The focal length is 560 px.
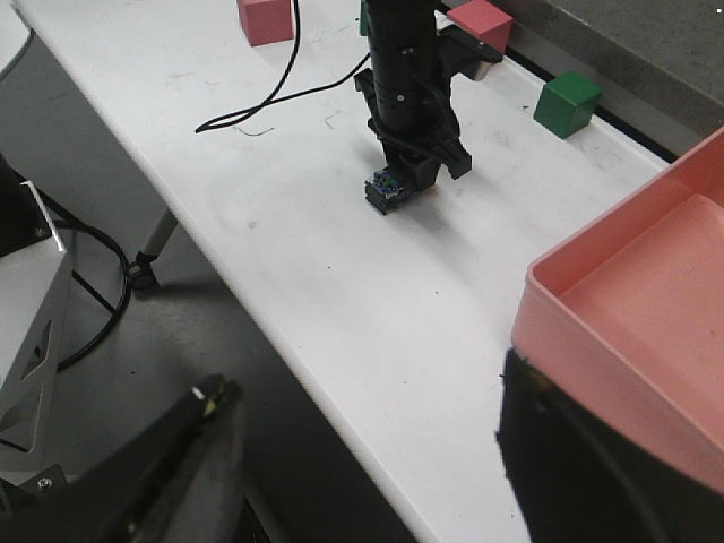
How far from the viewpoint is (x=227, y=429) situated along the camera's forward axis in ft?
0.34

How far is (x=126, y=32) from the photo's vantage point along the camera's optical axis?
752mm

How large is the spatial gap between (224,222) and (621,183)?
42.8cm

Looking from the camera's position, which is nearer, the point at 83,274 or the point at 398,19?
the point at 398,19

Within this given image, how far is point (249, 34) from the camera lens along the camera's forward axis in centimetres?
73.0

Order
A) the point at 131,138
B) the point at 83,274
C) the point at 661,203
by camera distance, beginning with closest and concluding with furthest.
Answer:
the point at 661,203, the point at 131,138, the point at 83,274

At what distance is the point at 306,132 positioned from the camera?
0.65 m

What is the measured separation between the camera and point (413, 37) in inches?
16.39

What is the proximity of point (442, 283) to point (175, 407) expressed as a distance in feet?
1.47

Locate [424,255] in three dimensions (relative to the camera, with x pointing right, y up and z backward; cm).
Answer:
(6.6, 0.3, -55.0)

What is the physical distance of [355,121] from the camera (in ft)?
2.18

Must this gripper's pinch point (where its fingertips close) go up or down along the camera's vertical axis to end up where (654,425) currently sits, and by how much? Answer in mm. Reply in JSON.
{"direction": "down", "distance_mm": 84}

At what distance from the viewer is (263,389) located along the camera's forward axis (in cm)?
125.5

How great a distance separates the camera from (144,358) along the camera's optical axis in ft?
4.25

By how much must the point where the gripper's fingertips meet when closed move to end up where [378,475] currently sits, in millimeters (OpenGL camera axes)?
(12, -134, -311)

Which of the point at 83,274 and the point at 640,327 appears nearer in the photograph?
the point at 640,327

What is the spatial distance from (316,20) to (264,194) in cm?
33.1

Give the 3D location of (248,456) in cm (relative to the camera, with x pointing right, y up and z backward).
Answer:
(-23.0, -41.3, -116.7)

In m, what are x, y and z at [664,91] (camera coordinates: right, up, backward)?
(0.323, 0.176, -0.593)

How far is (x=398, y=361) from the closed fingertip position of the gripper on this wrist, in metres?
0.37

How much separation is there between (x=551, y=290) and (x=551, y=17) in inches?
14.28

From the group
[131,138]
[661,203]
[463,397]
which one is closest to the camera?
[463,397]

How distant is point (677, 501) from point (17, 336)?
55.8 cm

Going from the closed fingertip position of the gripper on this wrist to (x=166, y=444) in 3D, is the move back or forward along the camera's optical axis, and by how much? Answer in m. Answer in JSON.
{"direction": "back", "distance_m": 0.032}

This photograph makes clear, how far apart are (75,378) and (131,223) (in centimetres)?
46.3

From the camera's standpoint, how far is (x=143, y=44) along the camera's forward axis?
0.74m

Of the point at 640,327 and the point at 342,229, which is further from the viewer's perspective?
the point at 342,229
